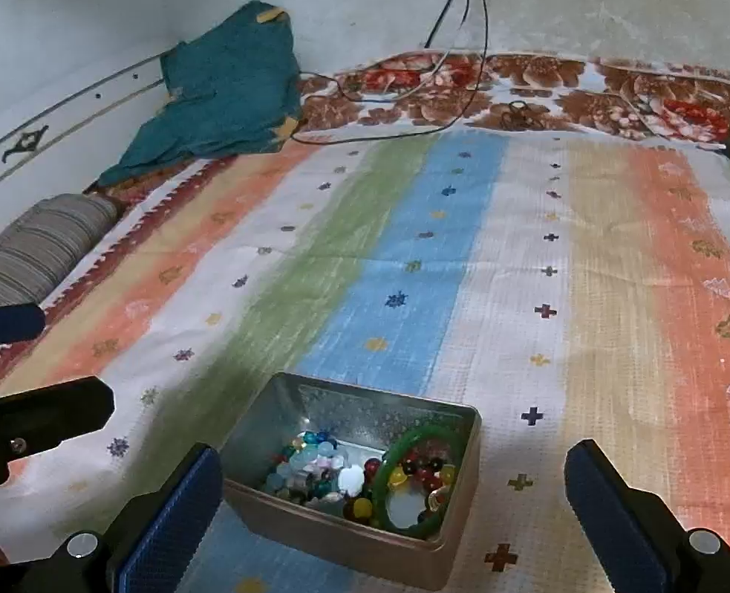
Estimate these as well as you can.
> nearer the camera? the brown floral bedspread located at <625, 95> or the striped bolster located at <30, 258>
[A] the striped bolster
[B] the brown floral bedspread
[A] the striped bolster
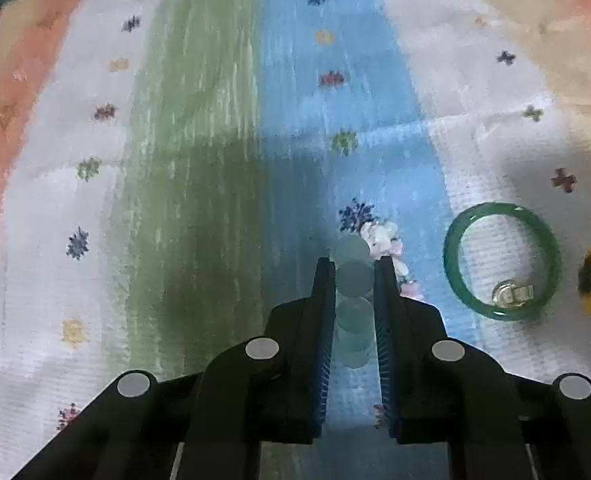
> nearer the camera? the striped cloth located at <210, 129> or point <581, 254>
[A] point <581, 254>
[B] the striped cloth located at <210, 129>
[A] point <581, 254>
